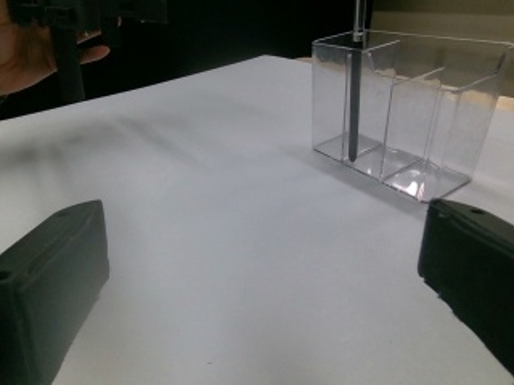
- Exceeds 6cm in width: the box? Answer in JSON.
- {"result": true}
- The box — depth in centimeters? Answer in JSON.
- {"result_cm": 23.2}
